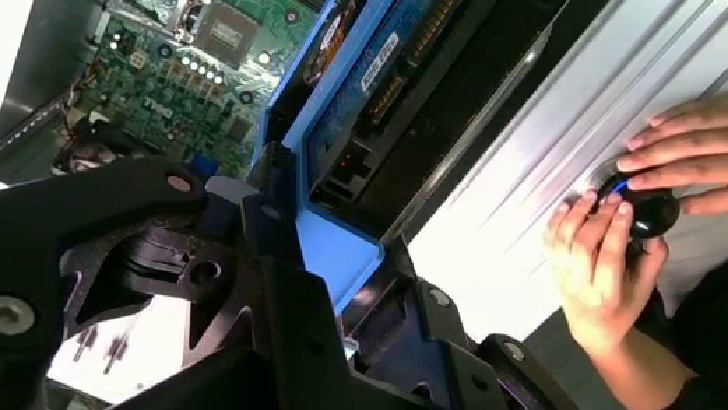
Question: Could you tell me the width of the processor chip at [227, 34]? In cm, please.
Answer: 4.1 centimetres

